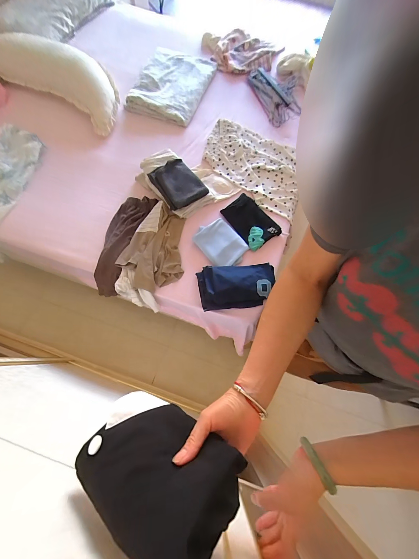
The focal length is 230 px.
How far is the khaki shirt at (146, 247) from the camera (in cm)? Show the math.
Endpoints: (184, 219), (133, 286)
Physical size ≈ 34.3 cm
Size in the image = √((184 − 133)² + (286 − 219)²) = 84 px
Distance from the camera = focal length × physical size / size in the image = 230 × 34.3 / 84 = 93.9 cm
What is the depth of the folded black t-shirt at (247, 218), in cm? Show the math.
Endpoints: (233, 201), (267, 241)
Physical size ≈ 23.0 cm
Size in the image = √((267 − 233)² + (241 − 201)²) = 52 px
Distance from the camera = focal length × physical size / size in the image = 230 × 23.0 / 52 = 101.7 cm
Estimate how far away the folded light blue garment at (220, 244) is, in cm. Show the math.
Endpoints: (201, 226), (237, 264)
Physical size ≈ 21.7 cm
Size in the image = √((237 − 201)² + (264 − 226)²) = 52 px
Distance from the camera = focal length × physical size / size in the image = 230 × 21.7 / 52 = 96.0 cm
